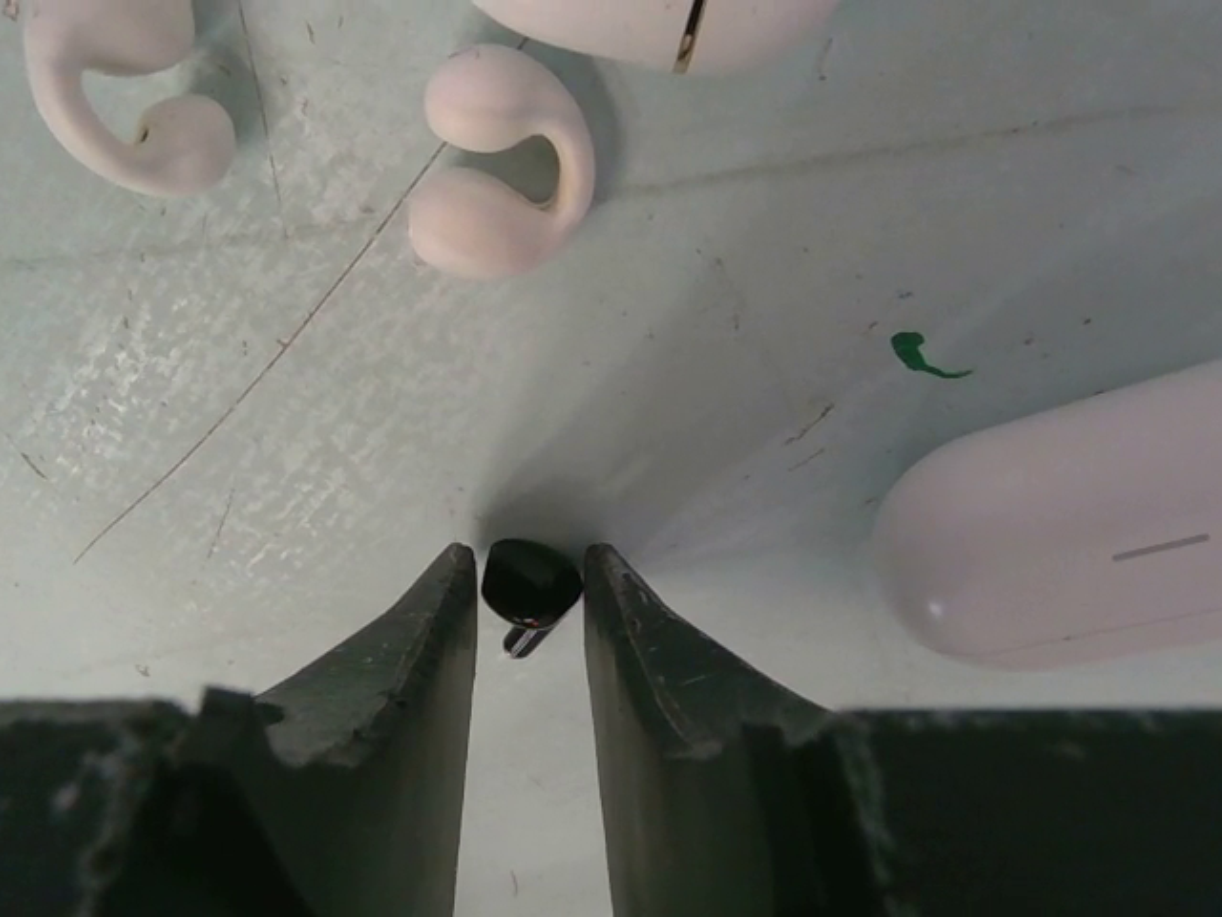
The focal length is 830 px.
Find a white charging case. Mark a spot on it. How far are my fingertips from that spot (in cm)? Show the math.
Where the fingertips would meet: at (525, 558), depth ≈ 14.9 cm
White charging case: at (1110, 530), depth ≈ 10.2 cm
Forward = object depth - fingertip depth = 10.2 - 14.9 = -4.7 cm
Right of the fingertips ≈ 7.3 cm
Down from the fingertips ≈ -0.9 cm
Distance = √(forward² + right² + down²) = √((-4.7)² + 7.3² + (-0.9)²) = 8.7 cm
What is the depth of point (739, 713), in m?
0.074
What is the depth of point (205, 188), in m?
0.109
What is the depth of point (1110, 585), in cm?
10.4
